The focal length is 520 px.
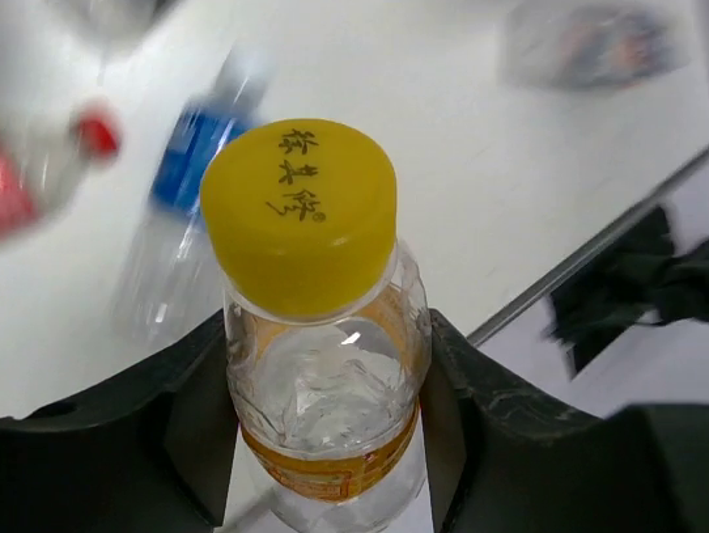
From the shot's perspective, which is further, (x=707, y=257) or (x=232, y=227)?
(x=707, y=257)

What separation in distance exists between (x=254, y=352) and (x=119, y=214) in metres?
0.299

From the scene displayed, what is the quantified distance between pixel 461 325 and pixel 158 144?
32.2 centimetres

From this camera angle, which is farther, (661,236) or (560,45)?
(661,236)

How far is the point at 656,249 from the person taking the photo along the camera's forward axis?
0.613 meters

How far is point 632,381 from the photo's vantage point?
649 millimetres

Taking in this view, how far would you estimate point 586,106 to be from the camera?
20.93 inches

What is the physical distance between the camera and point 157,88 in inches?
13.97

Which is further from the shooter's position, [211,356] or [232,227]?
[211,356]

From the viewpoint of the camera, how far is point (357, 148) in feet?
0.304

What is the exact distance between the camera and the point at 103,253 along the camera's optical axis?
1.182 feet

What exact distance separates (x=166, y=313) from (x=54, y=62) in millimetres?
186

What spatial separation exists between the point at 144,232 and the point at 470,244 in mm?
295

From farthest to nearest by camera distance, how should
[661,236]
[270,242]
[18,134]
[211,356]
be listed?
[661,236]
[18,134]
[211,356]
[270,242]

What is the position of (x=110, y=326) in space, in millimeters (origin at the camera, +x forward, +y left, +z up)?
(371, 177, -44)

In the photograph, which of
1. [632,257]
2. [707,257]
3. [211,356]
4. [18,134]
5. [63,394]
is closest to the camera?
[211,356]

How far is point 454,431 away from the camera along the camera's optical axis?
0.033 m

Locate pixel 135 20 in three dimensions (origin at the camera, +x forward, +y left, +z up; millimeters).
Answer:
(341, 148, 166)

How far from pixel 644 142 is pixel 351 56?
375 mm

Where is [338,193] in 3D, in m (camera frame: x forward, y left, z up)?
(0.085, 0.003, 0.012)

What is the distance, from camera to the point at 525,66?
1.600ft

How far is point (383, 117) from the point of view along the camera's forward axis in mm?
434

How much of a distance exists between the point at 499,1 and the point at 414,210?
0.205m
